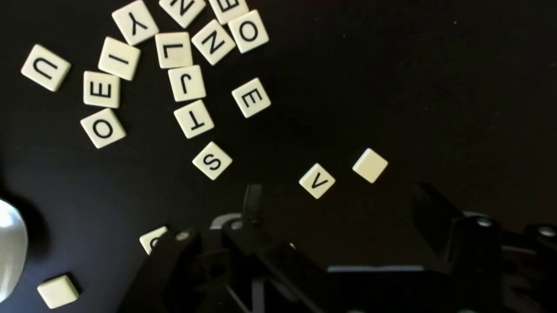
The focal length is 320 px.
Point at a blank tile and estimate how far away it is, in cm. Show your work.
Pixel: (370, 165)
Opposite edges: (361, 177), (378, 154)
Span in the image = √((378 - 361)² + (177 - 154)²) = 29 px
True span ≈ 2.0 cm
Depth = focal length · true span / span in the image = 320 · 2.0 / 29 = 22.1 cm
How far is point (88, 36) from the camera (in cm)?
18.0
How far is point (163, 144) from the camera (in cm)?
20.3
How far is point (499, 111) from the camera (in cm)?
23.0
